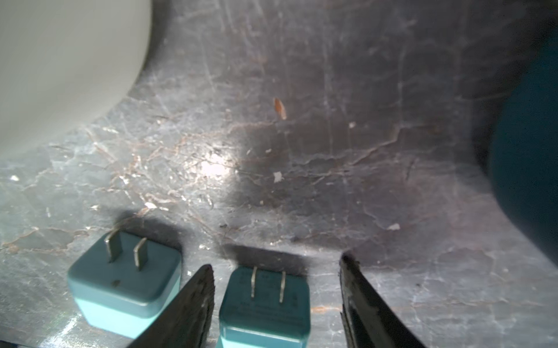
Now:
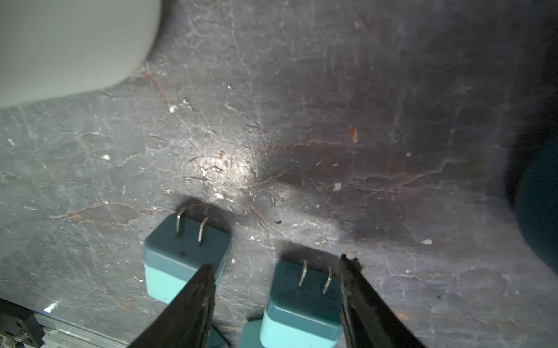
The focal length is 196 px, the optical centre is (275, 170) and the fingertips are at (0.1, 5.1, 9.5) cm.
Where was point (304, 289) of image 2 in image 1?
[259, 299]
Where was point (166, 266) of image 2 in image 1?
[100, 298]
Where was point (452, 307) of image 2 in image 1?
[434, 294]
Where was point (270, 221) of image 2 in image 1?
[214, 227]
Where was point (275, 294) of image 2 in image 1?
[226, 311]
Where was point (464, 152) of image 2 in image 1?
[420, 112]
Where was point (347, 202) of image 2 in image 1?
[294, 194]
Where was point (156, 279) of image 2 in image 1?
[96, 311]
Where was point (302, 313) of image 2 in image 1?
[258, 330]
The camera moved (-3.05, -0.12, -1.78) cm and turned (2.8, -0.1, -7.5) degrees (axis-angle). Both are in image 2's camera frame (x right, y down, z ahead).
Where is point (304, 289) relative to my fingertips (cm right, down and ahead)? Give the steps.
Match in image 1: (259, 299)
Lens distortion: small
With the camera's turn undone = (259, 299) rotated by (-2.8, 0.1, 7.5) degrees = (241, 310)
Disparity in x = 241 − 304 = -63 px
Pixels from centre = 241 − 275 = -34 px
Depth = (focal length × move right − pixels from centre × move ahead) / disparity = (196 × (-3.05) − (-34) × (-1.78)) / (-63) = (-597.8 − 60.52) / (-63) = -658.32 / (-63) = 10.4 cm
Right of the camera ≈ 1.5 cm
Down from the camera ≈ 5.9 cm
Offset = (right, down, depth) − fingertips = (1.5, 5.9, 10.4) − (0.1, 5.1, 9.5) = (1.4, 0.8, 0.9) cm
Between the fingers? maybe
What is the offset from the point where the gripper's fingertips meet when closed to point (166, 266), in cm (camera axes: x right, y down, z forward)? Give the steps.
Match in image 1: (100, 298)
Lens distortion: small
With the camera's turn undone = (100, 298) rotated by (-2.8, 0.1, 7.5) degrees = (79, 287)
Disparity in x = 79 − 166 = -87 px
Pixels from centre = 79 − 275 = -196 px
Depth = (focal length × move right − pixels from centre × move ahead) / disparity = (196 × (-3.05) − (-196) × (-1.78)) / (-87) = (-597.8 − 348.88) / (-87) = -946.68 / (-87) = 10.9 cm
Right of the camera ≈ -6.1 cm
Down from the camera ≈ 5.0 cm
Offset = (right, down, depth) − fingertips = (-6.1, 5.0, 10.9) − (0.1, 5.1, 9.5) = (-6.2, -0.1, 1.4) cm
Between the fingers? no
